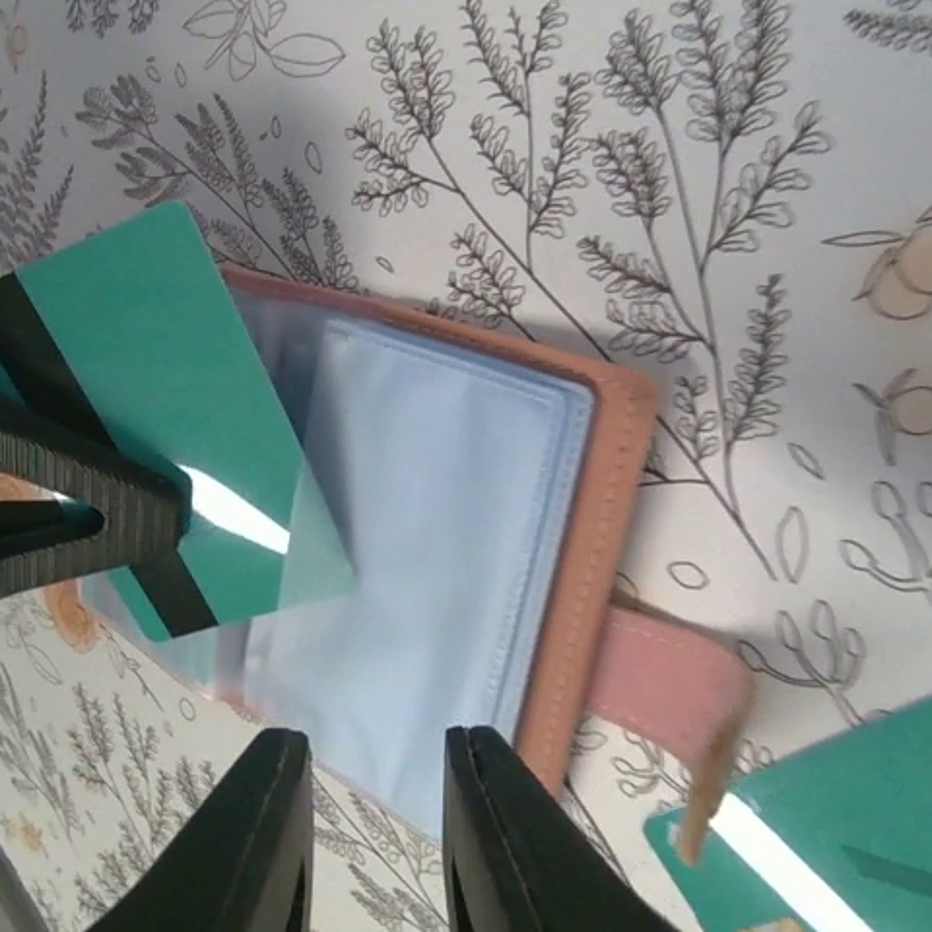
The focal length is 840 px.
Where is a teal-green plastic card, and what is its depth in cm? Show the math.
Location: (113, 319)
Opposite edges: (61, 250), (239, 619)
Size in pixels = √((239 − 61)² + (619 − 250)²) = 410 px
Real size ≈ 8.4 cm
Depth = focal length × real size / size in pixels = 840 × 8.4 / 410 = 17.2 cm
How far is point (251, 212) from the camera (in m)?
0.186
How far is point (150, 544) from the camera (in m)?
0.173
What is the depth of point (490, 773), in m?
0.078
